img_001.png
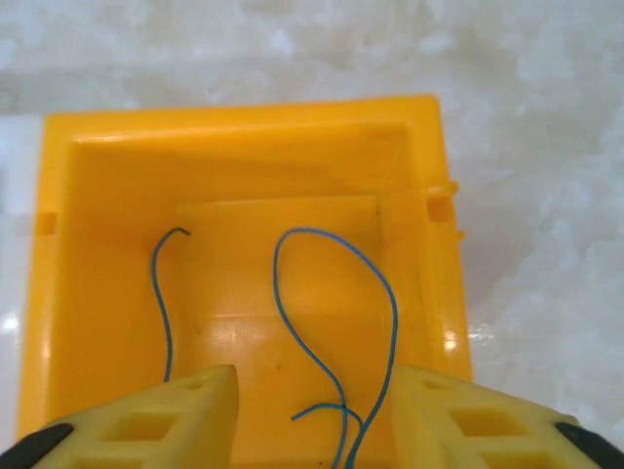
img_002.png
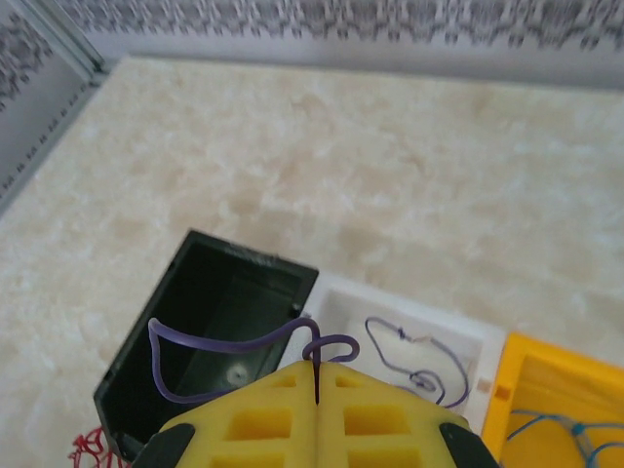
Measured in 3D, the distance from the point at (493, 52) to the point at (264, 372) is 14.6 inches.
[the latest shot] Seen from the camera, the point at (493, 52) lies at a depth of 15.0 inches.
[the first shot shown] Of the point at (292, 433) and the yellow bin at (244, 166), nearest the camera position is the yellow bin at (244, 166).
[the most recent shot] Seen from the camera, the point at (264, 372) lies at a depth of 9.6 inches.
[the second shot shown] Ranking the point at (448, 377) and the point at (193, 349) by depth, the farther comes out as the point at (193, 349).
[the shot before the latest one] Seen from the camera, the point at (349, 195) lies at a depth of 7.2 inches.
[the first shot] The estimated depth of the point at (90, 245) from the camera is 4.8 inches.
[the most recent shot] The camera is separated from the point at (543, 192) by 12.9 inches.
